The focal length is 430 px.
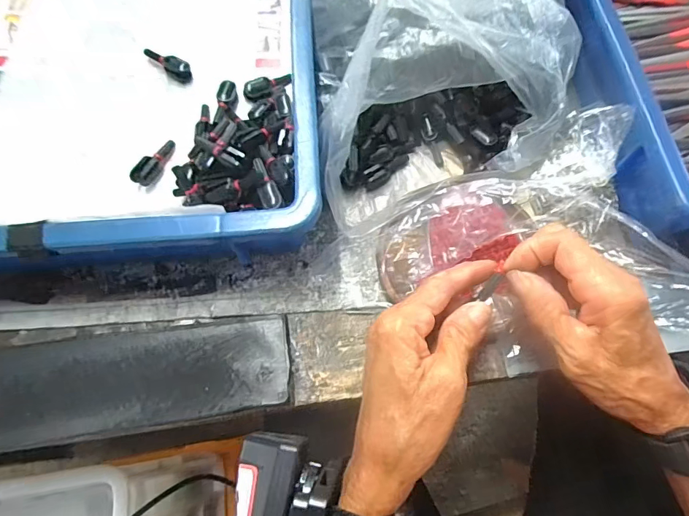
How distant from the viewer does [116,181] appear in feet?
1.072

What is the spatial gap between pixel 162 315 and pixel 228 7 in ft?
0.927

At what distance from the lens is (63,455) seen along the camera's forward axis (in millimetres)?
843

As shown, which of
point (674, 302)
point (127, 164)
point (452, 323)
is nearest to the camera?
point (452, 323)

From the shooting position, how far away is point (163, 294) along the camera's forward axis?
1.019 feet

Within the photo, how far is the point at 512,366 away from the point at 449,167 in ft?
0.523

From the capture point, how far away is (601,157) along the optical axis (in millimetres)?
283

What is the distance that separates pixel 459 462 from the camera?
0.827 meters

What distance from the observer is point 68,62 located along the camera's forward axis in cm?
37.0

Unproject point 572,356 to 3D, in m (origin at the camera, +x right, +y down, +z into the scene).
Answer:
(0.117, 0.050, 0.209)

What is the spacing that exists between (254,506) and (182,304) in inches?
6.01

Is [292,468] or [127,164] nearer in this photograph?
[292,468]

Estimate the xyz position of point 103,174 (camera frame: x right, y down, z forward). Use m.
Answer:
(-0.173, -0.061, 0.328)

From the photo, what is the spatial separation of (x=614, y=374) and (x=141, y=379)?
0.891 ft

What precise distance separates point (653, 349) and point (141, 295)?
1.032 ft

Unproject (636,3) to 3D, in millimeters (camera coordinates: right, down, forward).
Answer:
(230, -200, 314)

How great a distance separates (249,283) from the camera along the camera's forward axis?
309mm

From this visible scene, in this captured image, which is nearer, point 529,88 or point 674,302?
point 674,302

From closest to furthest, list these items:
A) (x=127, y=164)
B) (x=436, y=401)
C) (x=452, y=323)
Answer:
(x=436, y=401) → (x=452, y=323) → (x=127, y=164)

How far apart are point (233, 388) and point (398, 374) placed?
121 millimetres

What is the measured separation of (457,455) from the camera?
83.3cm

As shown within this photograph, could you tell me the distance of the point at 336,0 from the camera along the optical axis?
0.304 m

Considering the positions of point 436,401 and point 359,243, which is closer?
point 436,401
